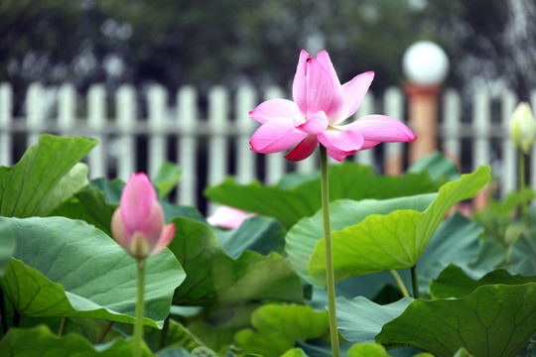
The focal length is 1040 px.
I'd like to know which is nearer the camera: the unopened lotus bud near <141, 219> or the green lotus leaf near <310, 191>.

The unopened lotus bud.

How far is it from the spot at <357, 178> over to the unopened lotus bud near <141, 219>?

About 0.70 m.

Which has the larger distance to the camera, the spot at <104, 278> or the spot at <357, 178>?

The spot at <357, 178>.

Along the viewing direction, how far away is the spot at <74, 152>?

About 1.82 m.

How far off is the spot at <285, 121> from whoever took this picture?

About 1.71 m.

